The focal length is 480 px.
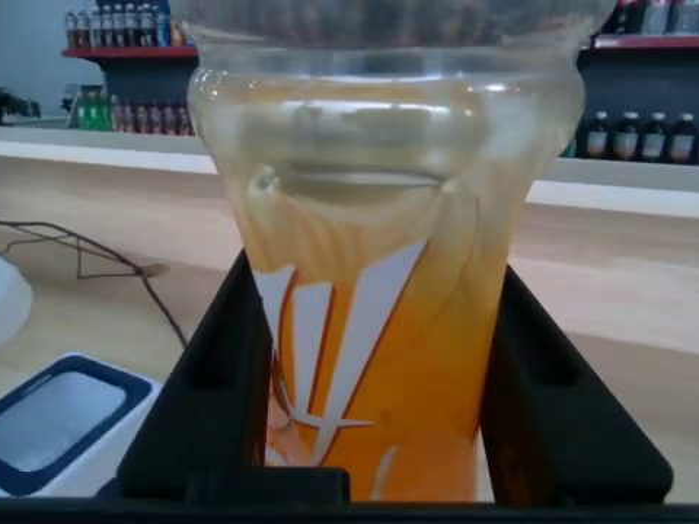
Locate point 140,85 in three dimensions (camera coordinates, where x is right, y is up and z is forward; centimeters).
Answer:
(-93.6, 79.0, 207.3)

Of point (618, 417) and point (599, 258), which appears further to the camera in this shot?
point (599, 258)

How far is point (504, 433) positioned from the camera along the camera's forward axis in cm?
8.5

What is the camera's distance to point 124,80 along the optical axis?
209.5 cm

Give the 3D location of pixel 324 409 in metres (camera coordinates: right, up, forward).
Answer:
(-0.005, -0.028, 0.089)

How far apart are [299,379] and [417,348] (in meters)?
0.022

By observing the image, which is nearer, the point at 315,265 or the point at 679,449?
the point at 315,265

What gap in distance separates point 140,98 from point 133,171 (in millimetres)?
1724

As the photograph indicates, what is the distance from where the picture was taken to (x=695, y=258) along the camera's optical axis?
1.324ft

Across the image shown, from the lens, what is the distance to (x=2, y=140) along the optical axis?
22.70 inches

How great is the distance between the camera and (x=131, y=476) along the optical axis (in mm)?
65

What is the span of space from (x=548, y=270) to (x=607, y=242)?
0.181ft

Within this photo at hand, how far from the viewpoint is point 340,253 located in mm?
77

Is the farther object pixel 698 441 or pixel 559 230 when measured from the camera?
pixel 559 230

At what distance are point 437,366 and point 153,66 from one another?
2296mm

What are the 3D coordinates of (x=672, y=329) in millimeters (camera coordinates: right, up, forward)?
(288, -61, 435)

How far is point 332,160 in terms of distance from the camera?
73mm

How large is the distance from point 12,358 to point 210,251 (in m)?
0.259

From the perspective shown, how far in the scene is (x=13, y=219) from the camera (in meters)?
0.750

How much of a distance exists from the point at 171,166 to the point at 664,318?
1.581 ft

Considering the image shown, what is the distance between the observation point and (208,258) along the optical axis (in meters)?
0.634

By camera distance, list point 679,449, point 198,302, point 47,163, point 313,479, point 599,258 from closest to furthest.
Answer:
point 313,479 → point 679,449 → point 599,258 → point 198,302 → point 47,163

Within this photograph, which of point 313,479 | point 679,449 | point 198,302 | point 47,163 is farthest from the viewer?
point 47,163
